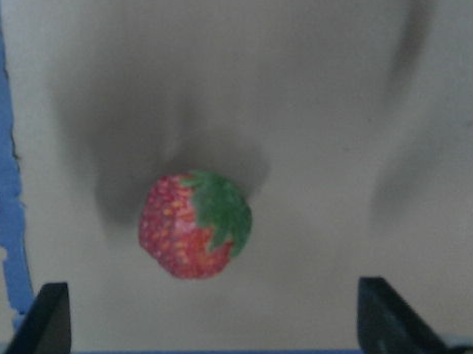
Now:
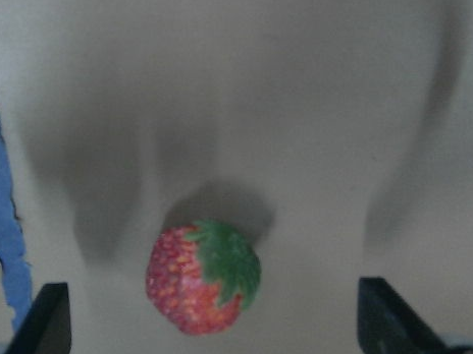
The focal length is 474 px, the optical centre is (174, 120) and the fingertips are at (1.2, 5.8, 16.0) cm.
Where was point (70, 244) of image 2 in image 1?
[67, 187]
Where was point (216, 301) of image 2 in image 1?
[208, 246]
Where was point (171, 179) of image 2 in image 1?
[171, 127]
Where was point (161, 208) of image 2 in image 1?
[159, 156]
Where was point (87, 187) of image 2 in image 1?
[88, 130]
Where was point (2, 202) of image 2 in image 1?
[2, 140]
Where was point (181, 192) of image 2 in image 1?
[180, 142]
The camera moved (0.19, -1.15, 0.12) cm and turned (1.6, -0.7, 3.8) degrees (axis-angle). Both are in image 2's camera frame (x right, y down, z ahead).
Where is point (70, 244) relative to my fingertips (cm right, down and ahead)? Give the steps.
Match in image 1: (67, 187)
Lens distortion: small
Without the rotation = (67, 187) rotated by (-1.6, 0.7, -3.8) degrees = (78, 207)
Shift in y = 207 - 244 = -37 px
Pixels from centre = 207 - 120 = 87 px
Depth = (focal length * move down - pixels from centre * move ahead) / shift = (474 * (-1.15) - 87 * 0.12) / (-37) = (-545.1 - 10.44) / (-37) = -555.54 / (-37) = 15.0 cm
Right of the camera = (x - centre x) * depth / focal length = (70 - 174) * 15.0 / 474 = -3.3 cm
Down from the camera = (y - centre y) * depth / focal length = (244 - 120) * 15.0 / 474 = 3.9 cm
From the fingertips = (right, down, depth) - fingertips = (-3.3, 3.9, 15.0) - (1.2, 5.8, 16.0) = (-4.5, -1.9, -1.0) cm
Would the fingertips close on that exact spot? no
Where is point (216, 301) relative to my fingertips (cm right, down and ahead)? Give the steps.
Match in image 1: (208, 246)
Lens distortion: small
Without the rotation = (208, 246) rotated by (-1.6, 0.7, -3.8) degrees = (223, 258)
Shift in y = 258 - 301 = -43 px
Pixels from centre = 258 - 120 = 138 px
Depth = (focal length * move down - pixels from centre * move ahead) / shift = (474 * (-1.15) - 138 * 0.12) / (-43) = (-545.1 - 16.56) / (-43) = -561.66 / (-43) = 13.1 cm
Right of the camera = (x - centre x) * depth / focal length = (216 - 174) * 13.1 / 474 = 1.2 cm
Down from the camera = (y - centre y) * depth / focal length = (301 - 120) * 13.1 / 474 = 5.0 cm
From the fingertips = (right, down, depth) - fingertips = (1.2, 5.0, 13.1) - (1.2, 5.8, 16.0) = (0.0, -0.8, -2.9) cm
Would the fingertips close on that exact spot? maybe
